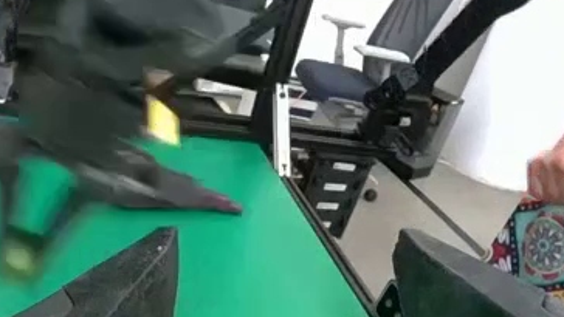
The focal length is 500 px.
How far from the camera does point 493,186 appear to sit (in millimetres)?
3369

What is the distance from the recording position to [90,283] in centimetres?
7.6

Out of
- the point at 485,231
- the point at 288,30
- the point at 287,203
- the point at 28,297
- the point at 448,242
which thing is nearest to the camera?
the point at 28,297

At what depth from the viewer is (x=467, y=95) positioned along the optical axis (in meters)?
3.33

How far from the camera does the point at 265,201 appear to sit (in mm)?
680

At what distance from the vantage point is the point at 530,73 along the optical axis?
122.25 inches

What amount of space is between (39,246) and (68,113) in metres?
0.08

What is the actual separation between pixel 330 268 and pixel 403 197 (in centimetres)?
235.0

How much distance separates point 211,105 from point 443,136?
2510 mm

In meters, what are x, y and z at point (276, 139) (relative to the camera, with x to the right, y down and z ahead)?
(-0.010, -0.029, 0.791)

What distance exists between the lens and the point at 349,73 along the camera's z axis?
107.99 inches

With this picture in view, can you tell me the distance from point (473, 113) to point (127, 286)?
3.49 meters

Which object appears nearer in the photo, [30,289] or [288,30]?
[30,289]

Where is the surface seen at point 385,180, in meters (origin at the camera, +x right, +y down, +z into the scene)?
(0.594, 0.127, 2.983)

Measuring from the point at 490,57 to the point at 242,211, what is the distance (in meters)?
2.99

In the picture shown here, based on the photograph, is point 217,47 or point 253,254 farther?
point 217,47

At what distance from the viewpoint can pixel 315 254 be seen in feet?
1.99

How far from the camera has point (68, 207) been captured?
290mm

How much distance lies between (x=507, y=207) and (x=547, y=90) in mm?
735

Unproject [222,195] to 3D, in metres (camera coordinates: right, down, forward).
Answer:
(-0.075, 0.046, 0.624)

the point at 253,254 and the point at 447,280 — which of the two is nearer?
the point at 447,280

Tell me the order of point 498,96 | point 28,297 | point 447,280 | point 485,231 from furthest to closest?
point 498,96, point 485,231, point 28,297, point 447,280

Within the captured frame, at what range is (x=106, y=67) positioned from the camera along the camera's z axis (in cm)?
27.7
